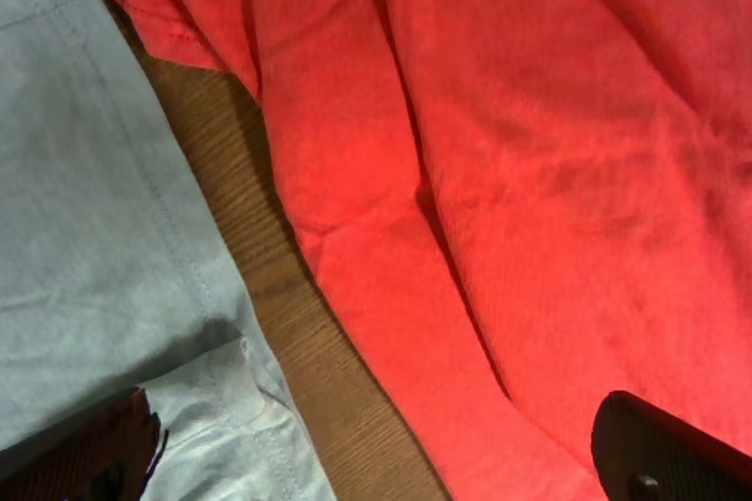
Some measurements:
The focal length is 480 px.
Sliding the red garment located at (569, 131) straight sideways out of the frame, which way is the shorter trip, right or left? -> right
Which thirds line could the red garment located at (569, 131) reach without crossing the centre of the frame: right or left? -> right
